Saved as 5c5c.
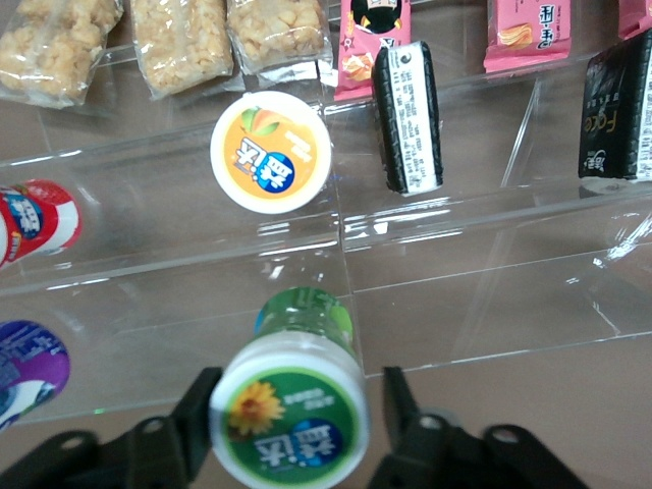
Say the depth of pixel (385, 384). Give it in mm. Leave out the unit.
132

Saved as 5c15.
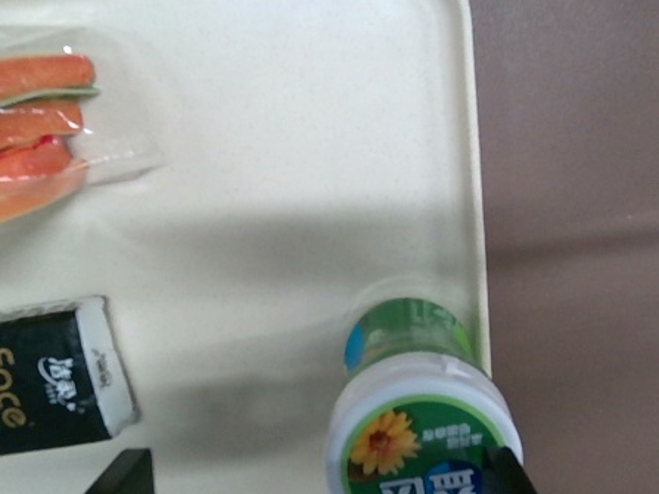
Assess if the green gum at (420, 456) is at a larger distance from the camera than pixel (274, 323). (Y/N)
N.

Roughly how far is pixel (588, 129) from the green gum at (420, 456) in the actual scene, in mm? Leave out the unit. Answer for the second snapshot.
138

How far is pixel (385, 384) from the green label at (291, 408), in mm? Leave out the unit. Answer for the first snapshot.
32

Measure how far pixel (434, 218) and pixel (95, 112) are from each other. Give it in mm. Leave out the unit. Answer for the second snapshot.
136

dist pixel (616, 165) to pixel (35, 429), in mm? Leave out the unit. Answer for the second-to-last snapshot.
538

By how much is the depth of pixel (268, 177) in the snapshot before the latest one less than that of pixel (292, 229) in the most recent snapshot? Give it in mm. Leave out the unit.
48

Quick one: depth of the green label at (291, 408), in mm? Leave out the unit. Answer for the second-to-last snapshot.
126

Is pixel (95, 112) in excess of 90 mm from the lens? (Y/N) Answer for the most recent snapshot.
Y.

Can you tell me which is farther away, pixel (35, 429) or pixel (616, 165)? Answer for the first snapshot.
pixel (35, 429)

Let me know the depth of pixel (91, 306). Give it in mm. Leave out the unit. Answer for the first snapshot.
214

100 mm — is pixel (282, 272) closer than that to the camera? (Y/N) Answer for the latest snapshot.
N.

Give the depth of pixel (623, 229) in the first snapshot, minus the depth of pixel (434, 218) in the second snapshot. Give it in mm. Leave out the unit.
122

